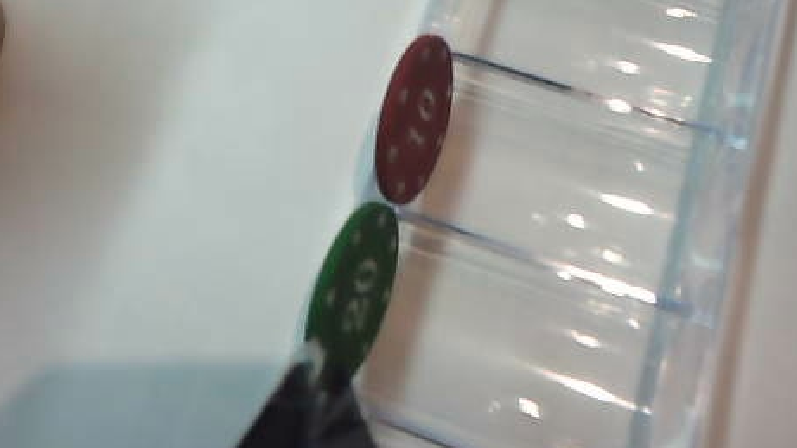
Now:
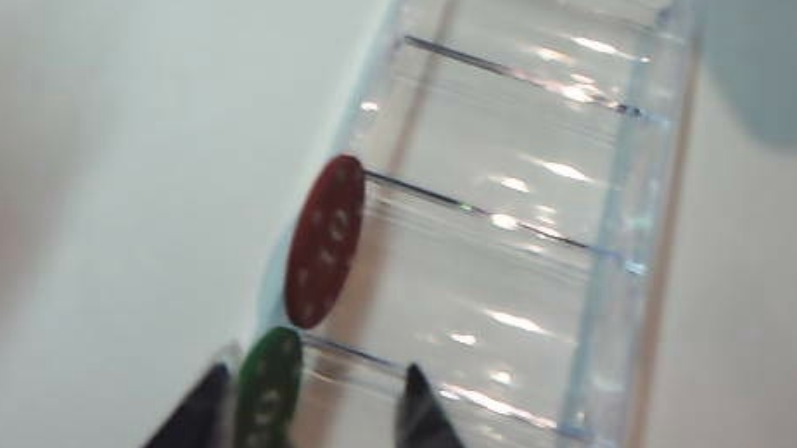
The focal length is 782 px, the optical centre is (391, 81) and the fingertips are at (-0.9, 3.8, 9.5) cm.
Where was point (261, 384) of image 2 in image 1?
[358, 254]
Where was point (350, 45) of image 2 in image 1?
out of view
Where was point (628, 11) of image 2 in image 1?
out of view
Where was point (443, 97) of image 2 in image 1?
out of view
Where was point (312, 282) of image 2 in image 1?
[402, 160]
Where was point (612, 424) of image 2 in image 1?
[711, 298]
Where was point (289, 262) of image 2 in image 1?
[378, 139]
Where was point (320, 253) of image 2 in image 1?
[409, 132]
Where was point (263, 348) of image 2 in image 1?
[358, 220]
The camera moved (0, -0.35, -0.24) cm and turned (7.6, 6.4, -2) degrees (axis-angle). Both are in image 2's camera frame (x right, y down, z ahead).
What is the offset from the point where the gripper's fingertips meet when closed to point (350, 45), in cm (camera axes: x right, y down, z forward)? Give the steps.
In image 1: out of view, so can't triangulate
Depth ≈ 22.1 cm
Right of the camera = (x − centre x) × depth ÷ focal length = (350 − 391) × 22.1 ÷ 782 = -1.2 cm
Down from the camera = (y − centre y) × depth ÷ focal length = (45 − 81) × 22.1 ÷ 782 = -1.0 cm
Offset = (right, down, depth) − fingertips = (-1.2, -1.0, 22.1) − (-0.9, 3.8, 9.5) = (-0.3, -4.8, 12.6) cm
Between the fingers? no
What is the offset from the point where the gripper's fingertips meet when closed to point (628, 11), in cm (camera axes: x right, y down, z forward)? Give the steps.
In image 1: out of view, so can't triangulate
Depth ≈ 23.5 cm
Right of the camera = (x − centre x) × depth ÷ focal length = (628 − 391) × 23.5 ÷ 782 = 7.1 cm
Down from the camera = (y − centre y) × depth ÷ focal length = (11 − 81) × 23.5 ÷ 782 = -2.1 cm
Offset = (right, down, depth) − fingertips = (7.1, -2.1, 23.5) − (-0.9, 3.8, 9.5) = (8.0, -5.9, 14.0) cm
Between the fingers? no
